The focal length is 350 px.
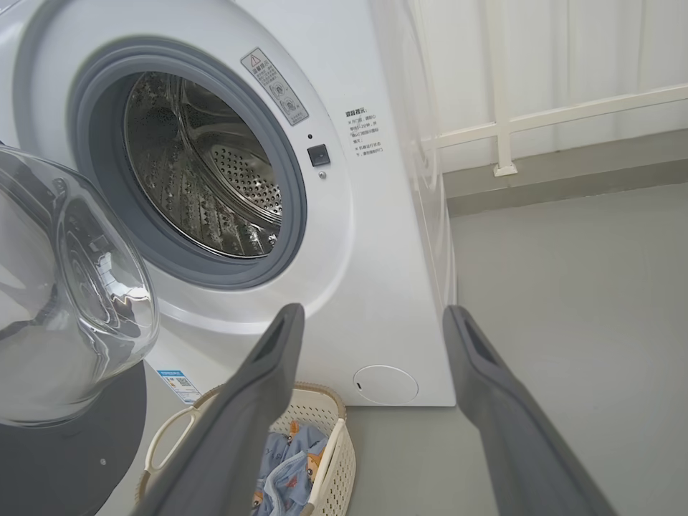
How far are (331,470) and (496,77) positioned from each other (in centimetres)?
104.8

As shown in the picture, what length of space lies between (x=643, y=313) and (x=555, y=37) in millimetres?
760

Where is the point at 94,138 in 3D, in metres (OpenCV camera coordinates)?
(-0.325, -0.156, 0.466)

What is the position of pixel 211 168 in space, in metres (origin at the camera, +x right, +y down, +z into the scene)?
(-0.293, -0.196, 0.788)

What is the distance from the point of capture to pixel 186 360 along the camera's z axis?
66.8 centimetres

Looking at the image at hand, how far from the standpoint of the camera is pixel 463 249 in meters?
0.954

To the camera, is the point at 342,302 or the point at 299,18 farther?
the point at 342,302

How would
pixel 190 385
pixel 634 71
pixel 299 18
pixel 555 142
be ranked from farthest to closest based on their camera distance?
pixel 555 142 → pixel 634 71 → pixel 190 385 → pixel 299 18

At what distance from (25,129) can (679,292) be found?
1.079 meters

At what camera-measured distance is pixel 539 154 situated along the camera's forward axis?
1142 millimetres

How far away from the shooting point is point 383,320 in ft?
1.590

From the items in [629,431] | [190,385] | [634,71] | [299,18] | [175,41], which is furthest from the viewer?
[634,71]

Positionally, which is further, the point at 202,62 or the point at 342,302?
the point at 342,302

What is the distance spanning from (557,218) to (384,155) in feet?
2.628

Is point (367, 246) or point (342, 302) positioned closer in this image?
point (367, 246)

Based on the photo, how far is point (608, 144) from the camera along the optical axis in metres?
1.057

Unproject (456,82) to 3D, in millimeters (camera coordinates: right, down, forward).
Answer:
(334, -524, 1035)

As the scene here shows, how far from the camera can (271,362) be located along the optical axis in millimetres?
80

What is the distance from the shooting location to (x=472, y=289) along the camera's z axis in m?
0.815

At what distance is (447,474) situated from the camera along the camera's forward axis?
19.60 inches

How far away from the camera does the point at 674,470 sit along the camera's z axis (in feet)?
1.320

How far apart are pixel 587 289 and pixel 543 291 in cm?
8.3

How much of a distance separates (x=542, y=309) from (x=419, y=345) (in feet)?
1.169
